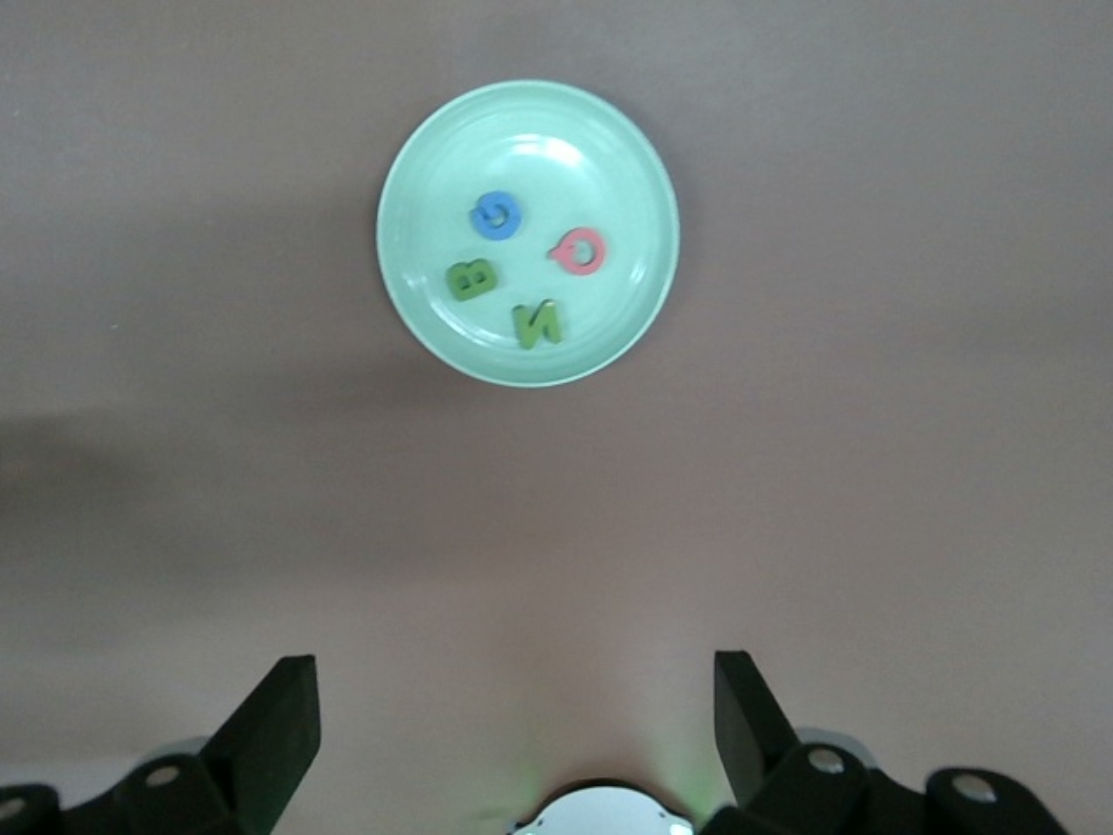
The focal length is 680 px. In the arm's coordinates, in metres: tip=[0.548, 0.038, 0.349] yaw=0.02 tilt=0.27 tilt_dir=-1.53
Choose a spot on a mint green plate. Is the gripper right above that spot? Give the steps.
Mint green plate: at (546, 143)
Spot straight below the gripper: (536, 323)
Error right in the image: about 0.010 m
Error up in the image: about 0.119 m
Image right, in the arm's axes = (cos(yaw), sin(yaw)) = (cos(0.02), sin(0.02)) = (1.000, 0.020)
Image up, in the arm's axes = (-sin(yaw), cos(yaw)) = (-0.020, 1.000)
Move = error right * image right + error up * image up = 0.010 * (1.000, 0.020) + 0.119 * (-0.020, 1.000) = (0.008, 0.119) m
New position = tip + move = (0.548, 0.038) + (0.008, 0.119) = (0.556, 0.157) m
Length of the move = sqrt(0.008^2 + 0.119^2) = 0.119 m
Lined up (within 0.02 m)? 0.119 >= 0.02, so no
